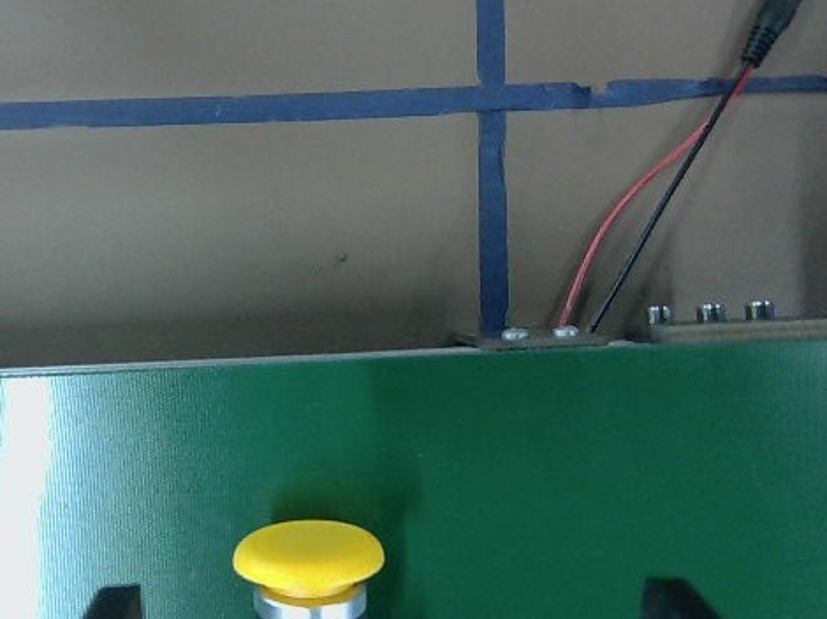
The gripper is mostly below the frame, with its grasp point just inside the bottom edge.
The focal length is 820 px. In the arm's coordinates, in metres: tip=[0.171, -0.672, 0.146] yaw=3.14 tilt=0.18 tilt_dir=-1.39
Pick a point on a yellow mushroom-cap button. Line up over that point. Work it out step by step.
Yellow mushroom-cap button: at (307, 560)
Going straight down, the gripper lands at: (379, 526)
Error right in the picture ≈ -0.020 m
Error up in the picture ≈ -0.005 m
Picture right, in the arm's axes = (cos(yaw), sin(yaw)) = (cos(3.14), sin(3.14)) = (-1.000, 0.002)
Picture up, in the arm's axes = (-sin(yaw), cos(yaw)) = (-0.002, -1.000)
Move = error right · picture right + error up · picture up = -0.020 · (-1.000, 0.002) + (-0.005) · (-0.002, -1.000) = (0.020, 0.005) m
Target = tip + move = (0.171, -0.672) + (0.020, 0.005) = (0.191, -0.667) m
Distance to move = √(0.020² + 0.005²) = 0.021 m
Lined up already (within 0.02 m)? 0.021 ≥ 0.02, so no
